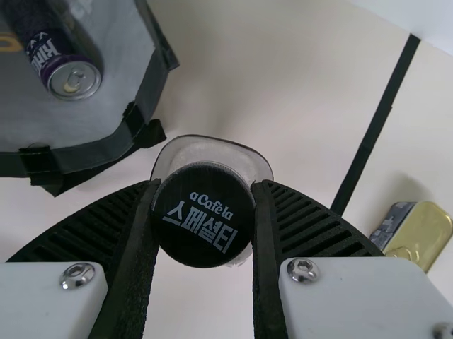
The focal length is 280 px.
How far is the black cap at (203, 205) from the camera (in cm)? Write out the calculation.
Physical size ~ 3.8 cm
Opposite edges: (203, 162), (203, 267)
Size in the image = 267 - 162 = 105 px
Distance = focal length * physical size / size in the image = 280 * 3.8 / 105 = 10.1 cm
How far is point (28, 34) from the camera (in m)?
0.289
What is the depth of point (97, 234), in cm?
8.4
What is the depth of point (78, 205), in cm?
34.7
